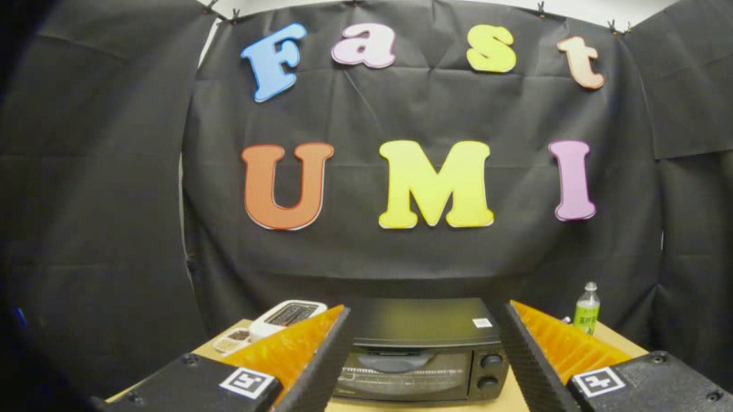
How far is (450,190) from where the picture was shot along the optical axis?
2.764ft

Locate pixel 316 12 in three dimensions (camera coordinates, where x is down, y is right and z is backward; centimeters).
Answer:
(-91.4, -26.8, -95.8)

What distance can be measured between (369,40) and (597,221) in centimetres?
109.7

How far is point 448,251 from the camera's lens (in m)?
0.822

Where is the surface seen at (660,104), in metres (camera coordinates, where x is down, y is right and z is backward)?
(-0.438, 1.059, -0.592)

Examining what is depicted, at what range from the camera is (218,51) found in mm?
965

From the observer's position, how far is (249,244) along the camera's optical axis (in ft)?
2.990

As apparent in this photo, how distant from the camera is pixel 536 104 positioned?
0.808m

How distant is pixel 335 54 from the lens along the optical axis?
930 millimetres

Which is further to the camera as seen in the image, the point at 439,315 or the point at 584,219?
the point at 584,219

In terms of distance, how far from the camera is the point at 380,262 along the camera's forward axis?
847 millimetres

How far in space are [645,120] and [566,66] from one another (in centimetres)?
40.7

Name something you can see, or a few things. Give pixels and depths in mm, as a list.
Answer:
- closed toaster oven [420, 354]: 404 mm
- scale [285, 315]: 607 mm
- bottle [586, 308]: 483 mm

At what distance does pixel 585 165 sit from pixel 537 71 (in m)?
0.433

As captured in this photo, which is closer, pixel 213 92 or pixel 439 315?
pixel 439 315

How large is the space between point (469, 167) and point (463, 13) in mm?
757

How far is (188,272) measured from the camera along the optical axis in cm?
93.1

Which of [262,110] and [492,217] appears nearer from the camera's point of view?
[492,217]
